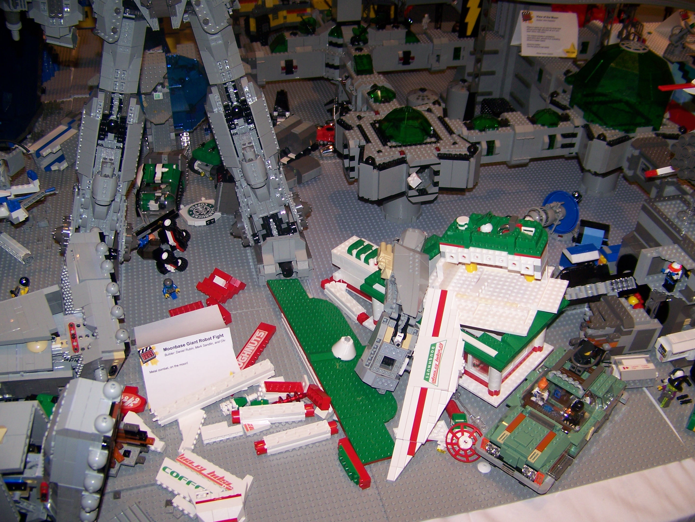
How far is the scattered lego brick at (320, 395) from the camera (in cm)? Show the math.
Edge pixels: (307, 387), (329, 407)
Actual span ~ 3.6 cm
Span in the image = sqrt((329 - 307)**2 + (407 - 387)**2) = 30 px
Focal length ~ 700 px
Distance from the camera = focal length * actual span / span in the image = 700 * 3.6 / 30 = 84.0 cm
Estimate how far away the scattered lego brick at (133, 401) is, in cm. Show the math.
Edge pixels: (126, 385), (126, 414)
Actual span ~ 3.6 cm
Span in the image = 414 - 385 = 29 px
Distance from the camera = focal length * actual span / span in the image = 700 * 3.6 / 29 = 86.9 cm
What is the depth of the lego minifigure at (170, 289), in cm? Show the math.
Edge pixels: (167, 277), (166, 298)
Actual span ~ 3.0 cm
Span in the image = sqrt((167 - 166)**2 + (298 - 277)**2) = 21 px
Distance from the camera = focal length * actual span / span in the image = 700 * 3.0 / 21 = 100.0 cm
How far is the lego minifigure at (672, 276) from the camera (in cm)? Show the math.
Edge pixels: (680, 264), (665, 288)
Actual span ~ 4.1 cm
Span in the image = sqrt((680 - 665)**2 + (288 - 264)**2) = 28 px
Distance from the camera = focal length * actual span / span in the image = 700 * 4.1 / 28 = 102.5 cm
